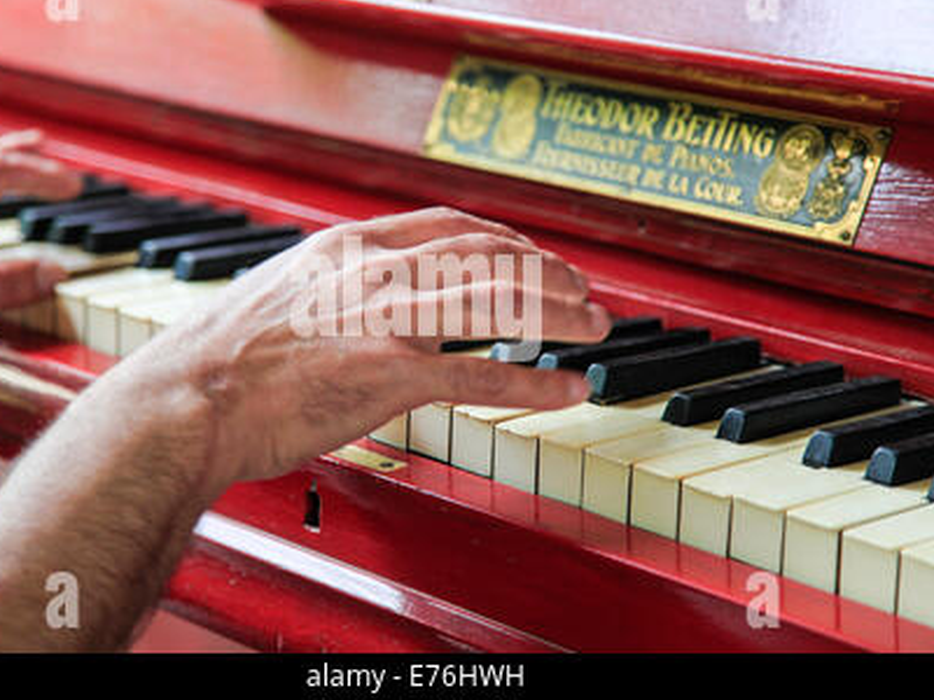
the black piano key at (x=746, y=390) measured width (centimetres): 0.8
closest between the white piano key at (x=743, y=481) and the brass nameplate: white piano key
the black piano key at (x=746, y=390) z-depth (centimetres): 86.7
